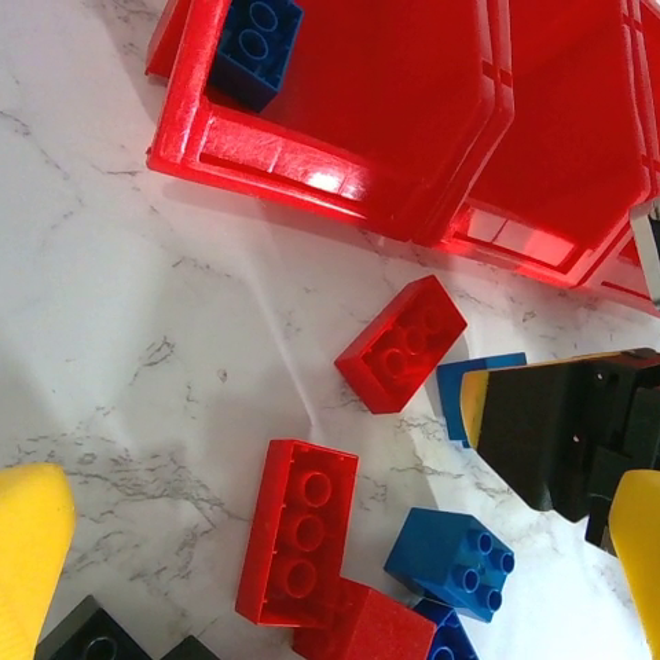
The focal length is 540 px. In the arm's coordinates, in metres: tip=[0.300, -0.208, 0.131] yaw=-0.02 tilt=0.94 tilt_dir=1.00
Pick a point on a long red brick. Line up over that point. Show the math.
Long red brick: at (297, 530)
Where the gripper would land: (147, 475)
Error right in the picture ≈ 0.052 m
Error up in the picture ≈ -0.020 m
Picture right, in the arm's axes = (cos(yaw), sin(yaw)) = (cos(-0.02), sin(-0.02)) = (1.000, -0.020)
Picture up, in the arm's axes = (-sin(yaw), cos(yaw)) = (0.020, 1.000)
Move = error right · picture right + error up · picture up = 0.052 · (1.000, -0.020) + (-0.020) · (0.020, 1.000) = (0.052, -0.021) m
Goal = tip + move = (0.300, -0.208) + (0.052, -0.021) = (0.352, -0.229) m
Distance to move = √(0.052² + (-0.021)²) = 0.056 m
Lined up to begin with (within 0.02 m)? 0.056 ≥ 0.02, so no
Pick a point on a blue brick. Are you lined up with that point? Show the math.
Blue brick: at (450, 557)
Where the gripper would land: (147, 475)
Error right in the picture ≈ 0.114 m
Error up in the picture ≈ -0.033 m
Picture right, in the arm's axes = (cos(yaw), sin(yaw)) = (cos(-0.02), sin(-0.02)) = (1.000, -0.020)
Picture up, in the arm's axes = (-sin(yaw), cos(yaw)) = (0.020, 1.000)
Move = error right · picture right + error up · picture up = 0.114 · (1.000, -0.020) + (-0.033) · (0.020, 1.000) = (0.113, -0.035) m
Goal = tip + move = (0.300, -0.208) + (0.113, -0.035) = (0.413, -0.243) m
Distance to move = √(0.113² + (-0.035)²) = 0.118 m
Lined up (within 0.02 m)? 0.118 ≥ 0.02, so no
